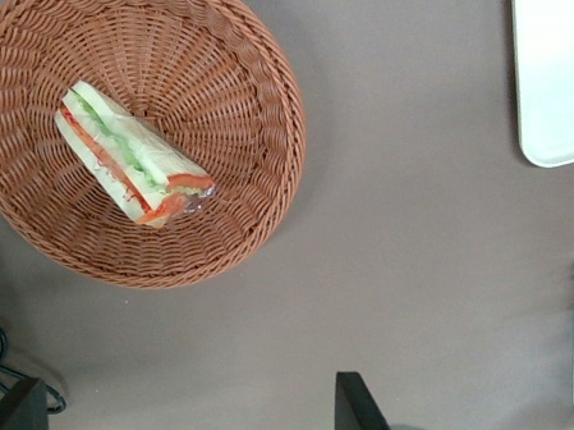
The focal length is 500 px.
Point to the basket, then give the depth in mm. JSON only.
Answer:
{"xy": [219, 64], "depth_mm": 445}

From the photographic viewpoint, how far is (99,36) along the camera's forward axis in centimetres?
43.0

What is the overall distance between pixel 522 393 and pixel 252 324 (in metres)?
0.349

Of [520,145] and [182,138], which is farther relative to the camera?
[520,145]

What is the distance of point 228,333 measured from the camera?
56.7 centimetres

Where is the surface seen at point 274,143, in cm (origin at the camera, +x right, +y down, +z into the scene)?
(-1.2, -6.5, 45.3)

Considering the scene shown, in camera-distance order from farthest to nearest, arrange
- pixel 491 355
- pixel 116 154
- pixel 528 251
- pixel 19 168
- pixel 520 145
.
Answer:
pixel 491 355
pixel 528 251
pixel 520 145
pixel 19 168
pixel 116 154

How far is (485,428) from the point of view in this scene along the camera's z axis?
0.646m

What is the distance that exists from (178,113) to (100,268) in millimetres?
167

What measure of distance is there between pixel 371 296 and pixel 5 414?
0.475 m

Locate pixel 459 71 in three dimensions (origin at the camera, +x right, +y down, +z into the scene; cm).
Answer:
(16.1, -13.5, 47.3)

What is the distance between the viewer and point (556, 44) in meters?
0.467

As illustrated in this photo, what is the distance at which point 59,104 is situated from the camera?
446 mm

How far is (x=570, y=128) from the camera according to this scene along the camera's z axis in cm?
50.0

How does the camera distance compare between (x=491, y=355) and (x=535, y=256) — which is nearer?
(x=535, y=256)

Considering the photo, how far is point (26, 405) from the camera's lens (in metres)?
0.124

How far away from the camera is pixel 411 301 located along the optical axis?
1.856 ft

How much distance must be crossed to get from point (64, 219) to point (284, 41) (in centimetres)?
27.2
